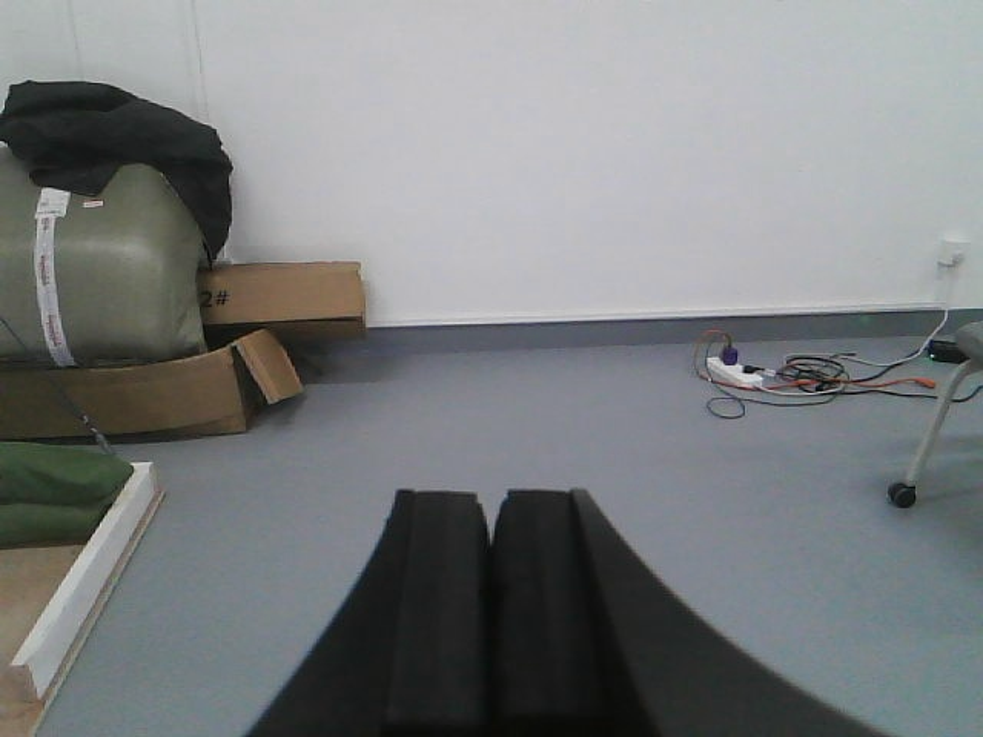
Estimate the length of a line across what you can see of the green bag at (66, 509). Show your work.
Actual size ≈ 19.3 cm
Edge pixels: (66, 449), (66, 542)
Apparent size = 542 − 449 = 93 px
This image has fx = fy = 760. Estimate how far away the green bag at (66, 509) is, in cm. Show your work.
Distance = focal length × actual size / apparent size = 760 × 19.3 / 93 = 157.7 cm
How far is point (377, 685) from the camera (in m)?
0.082
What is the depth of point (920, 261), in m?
2.687
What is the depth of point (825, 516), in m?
1.707
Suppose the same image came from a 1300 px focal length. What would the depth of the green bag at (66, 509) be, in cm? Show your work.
Distance = focal length × actual size / apparent size = 1300 × 19.3 / 93 = 269.8 cm
